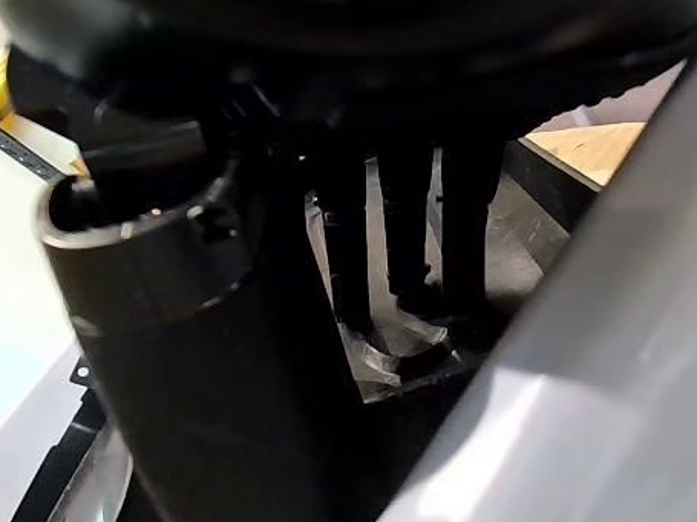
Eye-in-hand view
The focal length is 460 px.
**Camera-to-spot at pixel 446,498 range (meters)?**
0.062m

**Camera-to-spot at pixel 615,218 range (meters)?**
0.065m

**Distance from the spot at pixel 147,296 to the spot at pixel 615,218 (meters)?**
0.065m

**is the camera less than 0.12m away from the spot at pixel 608,91
Return a boolean.**
True

**How far into the scene is the spot at pixel 147,296, counting from the camera (meters)?**
0.061m

**please estimate depth for the spot at pixel 14,65
Use meters.**
0.065m

**Checking: how far is the spot at pixel 624,322 from the spot at pixel 14,65 (meters)?**
0.088m

**Please give distance of the spot at pixel 446,498 from the spot at pixel 236,332. Use meters.**
0.037m

